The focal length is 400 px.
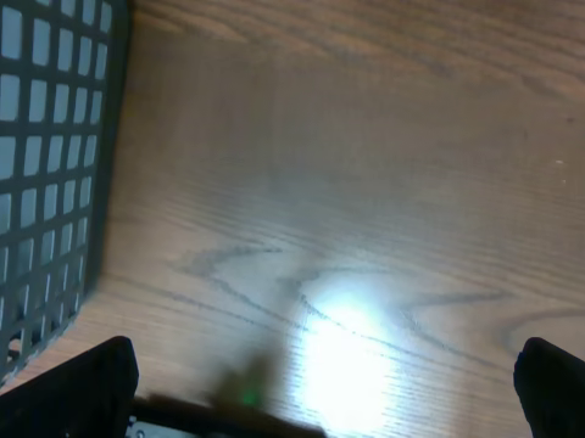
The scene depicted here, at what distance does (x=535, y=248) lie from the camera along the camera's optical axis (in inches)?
13.58

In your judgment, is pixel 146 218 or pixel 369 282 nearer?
pixel 369 282

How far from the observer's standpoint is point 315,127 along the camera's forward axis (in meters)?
0.36

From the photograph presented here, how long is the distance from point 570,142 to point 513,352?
203 millimetres

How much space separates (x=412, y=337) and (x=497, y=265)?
10.7 cm

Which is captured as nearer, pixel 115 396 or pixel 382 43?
pixel 115 396

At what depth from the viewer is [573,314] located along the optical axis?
0.35 meters

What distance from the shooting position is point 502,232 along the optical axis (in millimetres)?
347

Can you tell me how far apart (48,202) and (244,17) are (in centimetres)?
22.1

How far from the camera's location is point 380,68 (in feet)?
1.12

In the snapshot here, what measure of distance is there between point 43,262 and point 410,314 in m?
0.32

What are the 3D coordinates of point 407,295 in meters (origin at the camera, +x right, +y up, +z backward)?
(0.111, -0.073, -0.374)

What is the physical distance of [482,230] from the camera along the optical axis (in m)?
0.35

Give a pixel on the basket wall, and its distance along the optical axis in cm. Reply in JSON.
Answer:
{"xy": [16, 183], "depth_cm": 26.9}

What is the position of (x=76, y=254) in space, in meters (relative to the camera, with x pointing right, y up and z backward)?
(-0.193, -0.032, -0.369)

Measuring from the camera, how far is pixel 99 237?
1.353 ft

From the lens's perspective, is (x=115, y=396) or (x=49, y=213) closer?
(x=115, y=396)

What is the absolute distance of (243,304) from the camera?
404 millimetres
